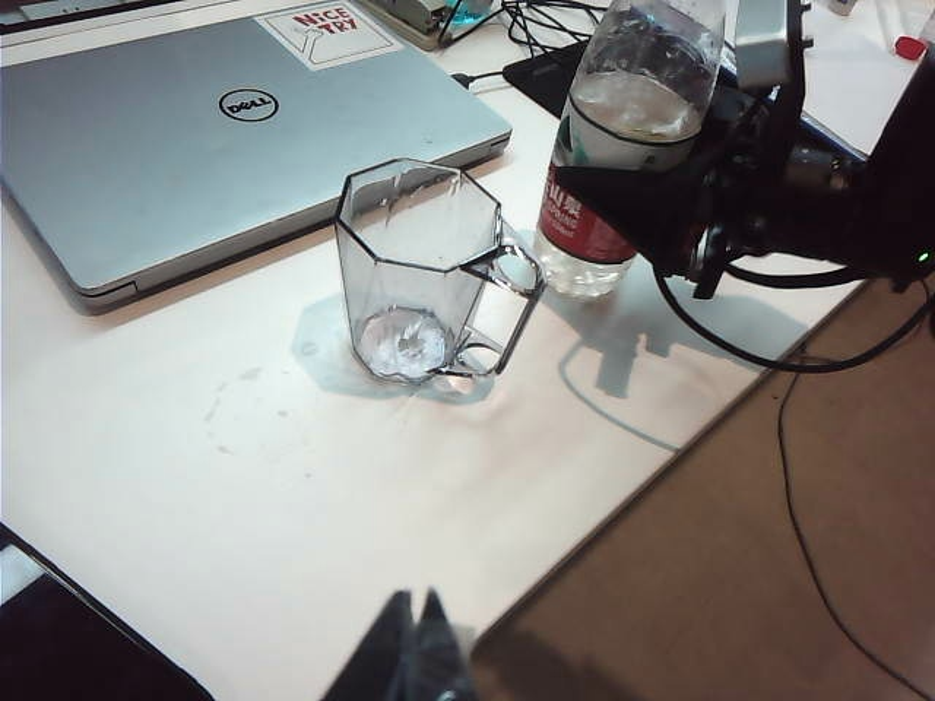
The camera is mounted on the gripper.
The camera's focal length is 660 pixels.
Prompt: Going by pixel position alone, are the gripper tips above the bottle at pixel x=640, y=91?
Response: No.

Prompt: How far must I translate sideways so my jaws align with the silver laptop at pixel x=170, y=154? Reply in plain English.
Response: Measured sideways from the fingers, the position of the silver laptop at pixel x=170, y=154 is 19.4 centimeters to the left.

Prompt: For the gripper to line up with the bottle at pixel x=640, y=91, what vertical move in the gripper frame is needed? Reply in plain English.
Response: From the hand camera's perspective, the bottle at pixel x=640, y=91 is offset from the gripper centerline by 3.2 centimeters up.

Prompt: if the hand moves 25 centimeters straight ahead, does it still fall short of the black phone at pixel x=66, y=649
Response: no

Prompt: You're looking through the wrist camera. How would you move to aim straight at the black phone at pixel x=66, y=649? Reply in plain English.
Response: To center the black phone at pixel x=66, y=649 on the tool axis, the gripper moves 15.4 centimeters to the left and 14.9 centimeters down.

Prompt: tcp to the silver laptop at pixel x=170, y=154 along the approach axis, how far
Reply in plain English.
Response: The gripper's remaining advance to be level with the silver laptop at pixel x=170, y=154 is 37.1 centimeters.

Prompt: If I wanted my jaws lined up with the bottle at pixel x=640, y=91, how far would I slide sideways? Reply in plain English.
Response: Measured sideways from the fingers, the position of the bottle at pixel x=640, y=91 is 8.6 centimeters to the right.

